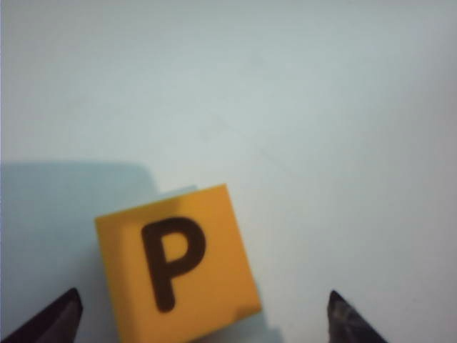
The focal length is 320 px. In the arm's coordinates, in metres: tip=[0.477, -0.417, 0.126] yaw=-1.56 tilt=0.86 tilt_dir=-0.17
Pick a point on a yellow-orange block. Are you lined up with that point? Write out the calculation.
Yellow-orange block: at (179, 265)
Spot straight below the gripper: (195, 299)
Error right in the picture ≈ -0.007 m
Error up in the picture ≈ 0.011 m
Picture right, in the arm's axes = (cos(yaw), sin(yaw)) = (cos(-1.56), sin(-1.56)) = (0.011, -1.000)
Picture up, in the arm's axes = (-sin(yaw), cos(yaw)) = (1.000, 0.011)
Move = error right * picture right + error up * picture up = -0.007 * (0.011, -1.000) + 0.011 * (1.000, 0.011) = (0.011, 0.007) m
Goal = tip + move = (0.477, -0.417) + (0.011, 0.007) = (0.488, -0.410) m
Distance to move = sqrt(0.011^2 + 0.007^2) = 0.013 m
Lined up (within 0.02 m)? 0.013 < 0.02, so yes
